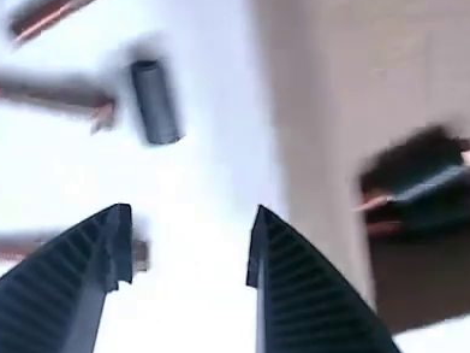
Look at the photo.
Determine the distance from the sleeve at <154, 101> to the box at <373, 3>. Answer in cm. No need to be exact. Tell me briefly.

About 10 cm apart.

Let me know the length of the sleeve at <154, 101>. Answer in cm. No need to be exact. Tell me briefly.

I'd put the sleeve at <154, 101> at 4 cm.

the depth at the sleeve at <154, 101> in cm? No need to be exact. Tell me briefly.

Roughly 22 cm.

